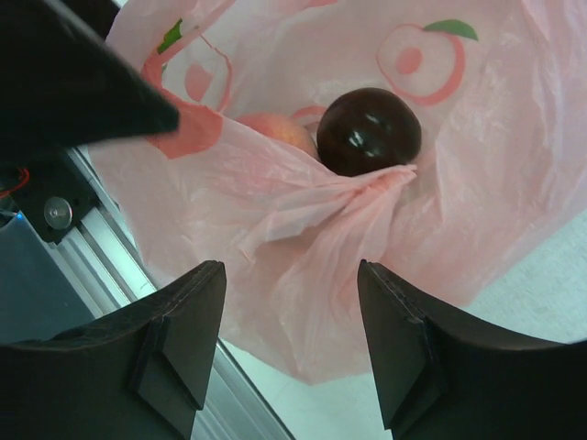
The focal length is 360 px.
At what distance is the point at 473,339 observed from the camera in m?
0.069

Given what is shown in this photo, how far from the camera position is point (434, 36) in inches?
9.96

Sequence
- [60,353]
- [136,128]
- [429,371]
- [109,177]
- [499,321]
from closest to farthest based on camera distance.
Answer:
[60,353] < [429,371] < [136,128] < [109,177] < [499,321]

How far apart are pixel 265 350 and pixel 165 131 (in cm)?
12.1

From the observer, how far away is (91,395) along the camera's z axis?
5.3cm

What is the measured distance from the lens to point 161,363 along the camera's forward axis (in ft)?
0.259

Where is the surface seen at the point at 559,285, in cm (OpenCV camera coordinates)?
(18.7, 4.7, 24.9)

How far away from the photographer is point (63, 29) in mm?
111

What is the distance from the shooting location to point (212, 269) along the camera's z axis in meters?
0.131

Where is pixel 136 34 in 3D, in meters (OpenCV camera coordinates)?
(-0.070, -0.083, 0.161)

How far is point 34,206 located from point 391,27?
343 mm

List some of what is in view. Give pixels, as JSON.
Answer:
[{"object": "pink-red peach", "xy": [275, 133]}, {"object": "bag", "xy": [486, 174]}]

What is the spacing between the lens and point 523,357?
0.047m

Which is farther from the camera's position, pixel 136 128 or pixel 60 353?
pixel 136 128

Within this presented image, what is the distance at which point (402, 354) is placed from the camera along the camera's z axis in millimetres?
96

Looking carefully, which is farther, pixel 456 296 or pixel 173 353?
pixel 456 296

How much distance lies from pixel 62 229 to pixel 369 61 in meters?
0.300

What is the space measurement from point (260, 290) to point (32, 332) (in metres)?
0.284
